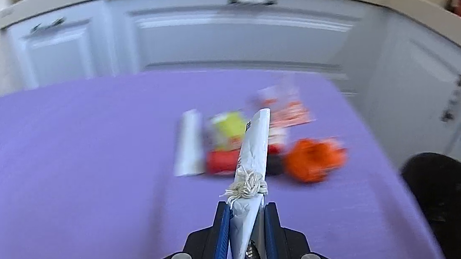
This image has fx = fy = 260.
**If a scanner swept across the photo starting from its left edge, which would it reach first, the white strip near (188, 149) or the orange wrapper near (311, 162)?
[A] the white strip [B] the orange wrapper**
A

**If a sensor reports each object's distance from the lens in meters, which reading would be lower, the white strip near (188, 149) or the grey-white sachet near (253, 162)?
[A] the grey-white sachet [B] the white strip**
A

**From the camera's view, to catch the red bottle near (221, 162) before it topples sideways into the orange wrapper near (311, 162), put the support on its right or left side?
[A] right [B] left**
A

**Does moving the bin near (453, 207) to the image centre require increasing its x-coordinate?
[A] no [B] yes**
A

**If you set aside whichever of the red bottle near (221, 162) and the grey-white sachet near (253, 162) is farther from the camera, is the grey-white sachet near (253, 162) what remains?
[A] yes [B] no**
A

